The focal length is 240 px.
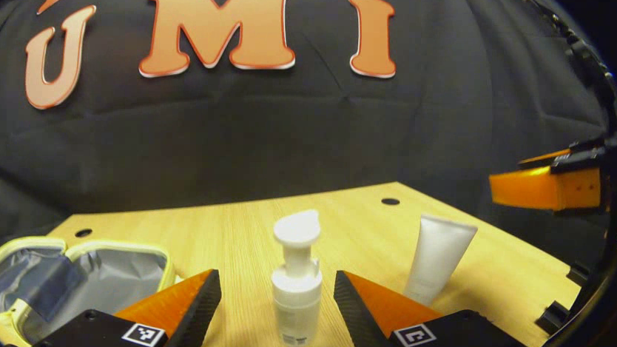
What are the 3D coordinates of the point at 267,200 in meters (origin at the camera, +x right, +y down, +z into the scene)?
(-0.113, 0.084, 0.645)

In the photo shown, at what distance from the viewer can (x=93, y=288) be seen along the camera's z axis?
0.231 m

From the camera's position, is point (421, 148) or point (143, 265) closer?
point (143, 265)

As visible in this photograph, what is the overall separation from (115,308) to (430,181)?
3.227 feet

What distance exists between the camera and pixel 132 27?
35.8cm

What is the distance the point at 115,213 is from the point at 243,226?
0.446 meters

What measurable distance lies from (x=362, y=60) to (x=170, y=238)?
70.9 centimetres

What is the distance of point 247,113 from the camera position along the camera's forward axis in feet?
1.785

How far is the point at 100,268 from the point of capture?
28.0cm

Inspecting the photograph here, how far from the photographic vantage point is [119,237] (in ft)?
1.394

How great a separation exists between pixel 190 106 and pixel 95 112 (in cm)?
27.8

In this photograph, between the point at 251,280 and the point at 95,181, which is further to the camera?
the point at 95,181

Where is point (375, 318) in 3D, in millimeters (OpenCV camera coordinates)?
(33, 73, 86)

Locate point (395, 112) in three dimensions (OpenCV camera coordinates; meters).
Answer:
(0.275, -0.213, 0.684)

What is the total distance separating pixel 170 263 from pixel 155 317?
0.268 m

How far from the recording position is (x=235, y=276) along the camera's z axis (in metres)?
0.315

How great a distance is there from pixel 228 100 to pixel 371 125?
40.7 centimetres

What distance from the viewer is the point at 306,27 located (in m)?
0.488

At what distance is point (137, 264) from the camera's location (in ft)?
0.999

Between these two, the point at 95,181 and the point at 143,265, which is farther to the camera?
the point at 95,181

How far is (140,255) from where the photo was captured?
307mm

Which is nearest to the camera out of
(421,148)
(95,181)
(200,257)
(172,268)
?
(172,268)

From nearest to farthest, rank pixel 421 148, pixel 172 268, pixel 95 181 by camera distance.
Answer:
1. pixel 172 268
2. pixel 95 181
3. pixel 421 148
